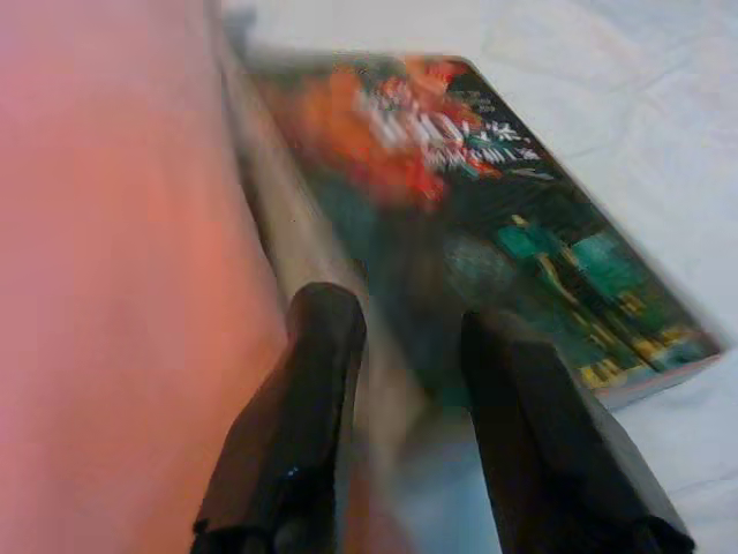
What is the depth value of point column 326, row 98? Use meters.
0.174 meters
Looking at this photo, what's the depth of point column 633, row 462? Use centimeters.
6.4 centimeters
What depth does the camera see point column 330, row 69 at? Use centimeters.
18.5 centimeters
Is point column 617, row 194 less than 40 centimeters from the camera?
yes
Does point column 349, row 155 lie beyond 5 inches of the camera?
yes
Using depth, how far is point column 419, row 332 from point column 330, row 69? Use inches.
4.7 inches
